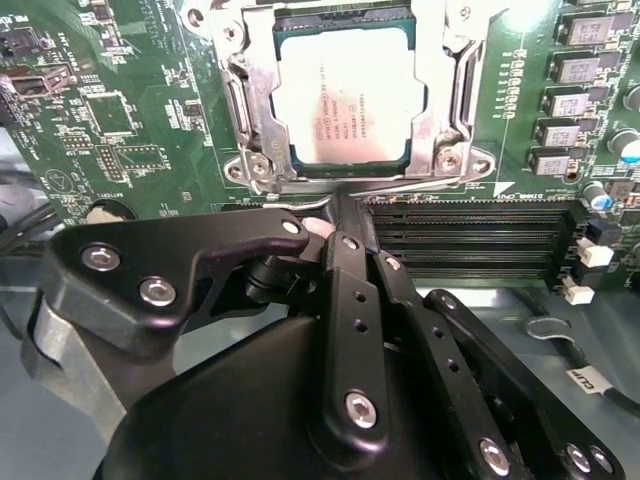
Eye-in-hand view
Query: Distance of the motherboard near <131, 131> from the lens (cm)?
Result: 15.7 cm.
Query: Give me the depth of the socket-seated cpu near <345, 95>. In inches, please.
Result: 5.1 in.
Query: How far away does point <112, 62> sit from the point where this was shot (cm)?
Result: 14.1 cm.
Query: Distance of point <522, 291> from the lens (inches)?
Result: 7.1 in.
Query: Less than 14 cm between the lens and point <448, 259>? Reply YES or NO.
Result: NO.
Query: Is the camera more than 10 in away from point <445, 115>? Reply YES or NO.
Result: NO.
